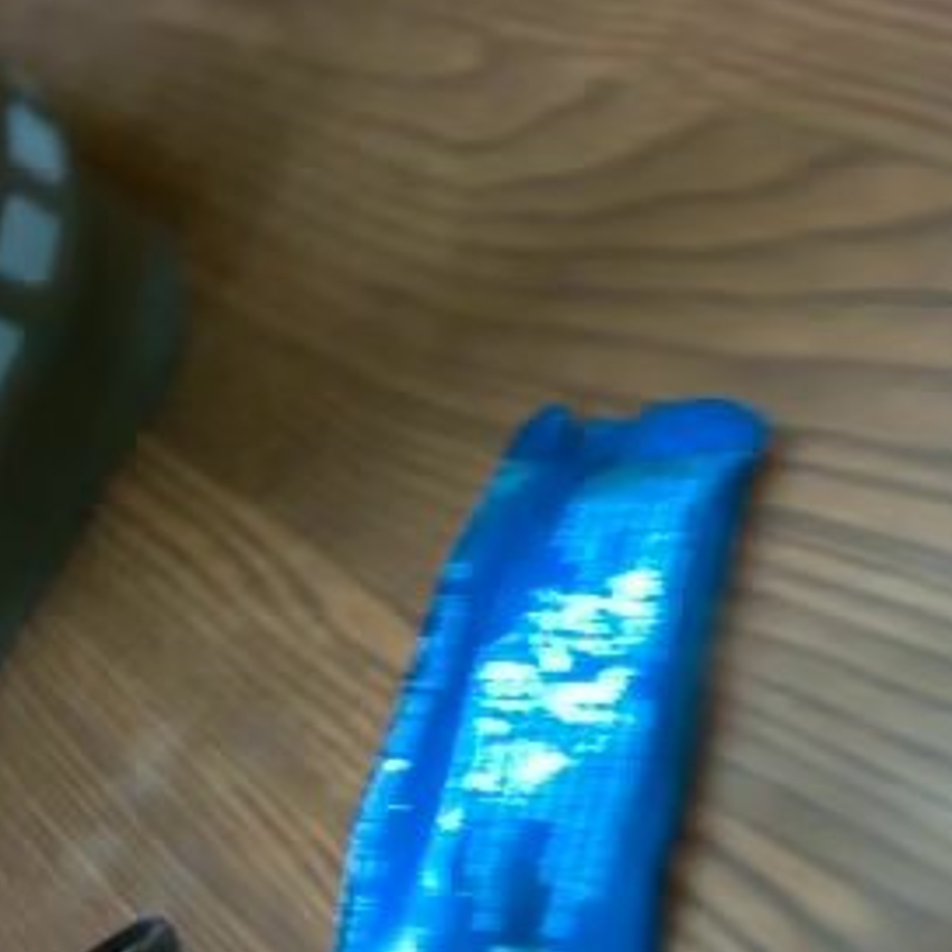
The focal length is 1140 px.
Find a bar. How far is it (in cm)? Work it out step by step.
Position in the image: (533, 824)
Opposite edges: (371, 775), (676, 837)
Size in the image = sqrt((676 - 371)^2 + (837 - 775)^2) = 311 px
Real size: about 5.4 cm
Distance from the camera = focal length * real size / size in the image = 1140 * 5.4 / 311 = 19.8 cm
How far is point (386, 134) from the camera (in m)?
0.28
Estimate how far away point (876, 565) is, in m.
0.20
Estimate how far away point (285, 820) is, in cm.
24.9
